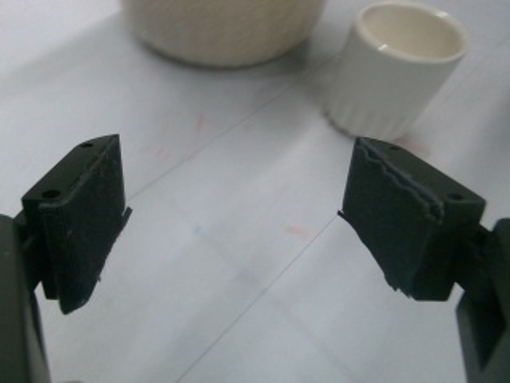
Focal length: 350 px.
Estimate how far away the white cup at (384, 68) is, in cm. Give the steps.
Actual span ≈ 5.8 cm
Opposite edges: (342, 51), (437, 89)
Span in pixels = √((437 - 342)² + (89 - 51)²) = 102 px
Depth = focal length × actual span / span in pixels = 350 × 5.8 / 102 = 19.9 cm
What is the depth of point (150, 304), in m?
0.17
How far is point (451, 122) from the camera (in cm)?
25.5
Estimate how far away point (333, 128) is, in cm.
24.8
